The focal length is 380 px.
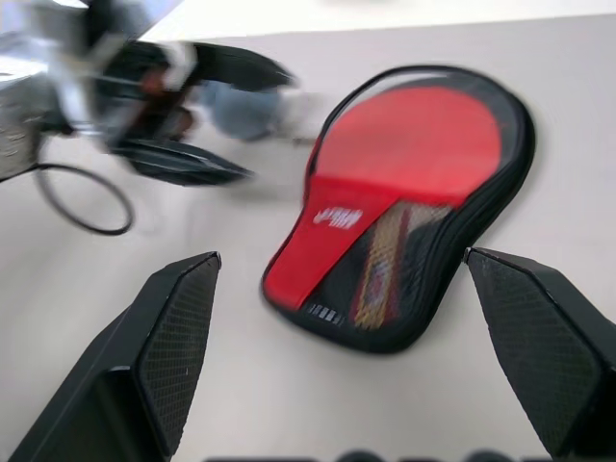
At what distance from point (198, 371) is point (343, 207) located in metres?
0.209

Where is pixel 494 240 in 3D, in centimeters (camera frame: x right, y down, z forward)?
(13.2, 0.6, 26.0)

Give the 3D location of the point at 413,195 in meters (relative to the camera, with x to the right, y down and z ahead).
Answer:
(0.079, -0.025, 0.269)

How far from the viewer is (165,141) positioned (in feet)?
0.737

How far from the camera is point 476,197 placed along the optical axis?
0.253m

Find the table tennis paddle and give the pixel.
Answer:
(378, 262)

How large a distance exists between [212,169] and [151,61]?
0.262 feet

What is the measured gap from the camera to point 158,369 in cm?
6.5

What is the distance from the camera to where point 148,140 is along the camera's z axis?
0.222m

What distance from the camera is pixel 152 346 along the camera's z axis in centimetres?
6.3

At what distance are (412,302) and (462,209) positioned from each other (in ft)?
0.247

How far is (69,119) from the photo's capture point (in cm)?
23.6

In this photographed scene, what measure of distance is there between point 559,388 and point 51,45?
0.266m

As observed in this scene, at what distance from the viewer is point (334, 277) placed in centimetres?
25.2

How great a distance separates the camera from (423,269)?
0.233 m

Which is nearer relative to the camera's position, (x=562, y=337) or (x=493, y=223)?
(x=562, y=337)

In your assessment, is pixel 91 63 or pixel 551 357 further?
pixel 91 63
